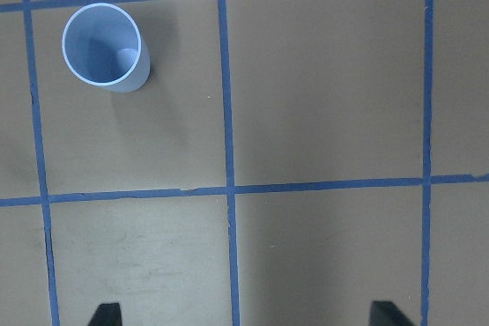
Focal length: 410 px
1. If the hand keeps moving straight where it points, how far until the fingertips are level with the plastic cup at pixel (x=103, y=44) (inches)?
That'd be 14.1 in.
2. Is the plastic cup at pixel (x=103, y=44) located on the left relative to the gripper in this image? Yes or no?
yes
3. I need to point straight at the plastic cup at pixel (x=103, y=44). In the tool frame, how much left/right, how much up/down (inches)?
It's 5.9 in to the left and 6.3 in up.
